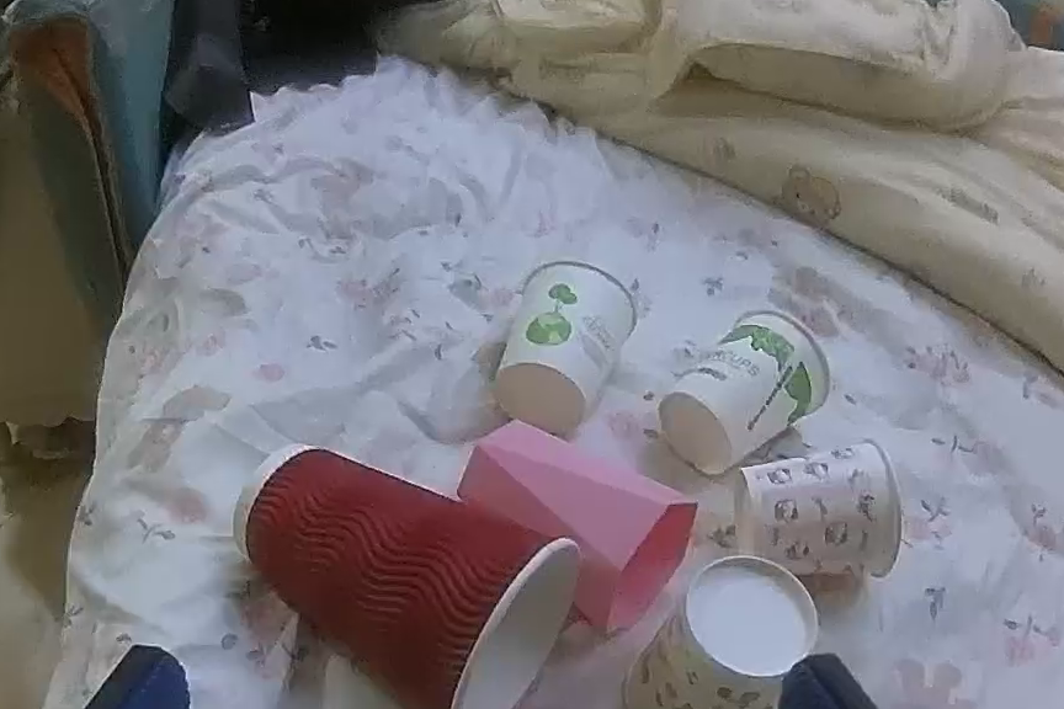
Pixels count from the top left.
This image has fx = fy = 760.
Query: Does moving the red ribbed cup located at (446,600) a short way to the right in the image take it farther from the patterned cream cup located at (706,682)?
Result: no
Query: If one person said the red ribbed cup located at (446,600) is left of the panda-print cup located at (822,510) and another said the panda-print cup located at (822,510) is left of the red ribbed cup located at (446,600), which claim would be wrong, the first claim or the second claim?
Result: the second claim
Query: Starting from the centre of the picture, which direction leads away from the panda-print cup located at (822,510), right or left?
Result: left
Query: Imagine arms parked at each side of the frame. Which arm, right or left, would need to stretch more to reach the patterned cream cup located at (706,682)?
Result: left
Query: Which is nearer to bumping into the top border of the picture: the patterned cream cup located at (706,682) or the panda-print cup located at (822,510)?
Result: the panda-print cup
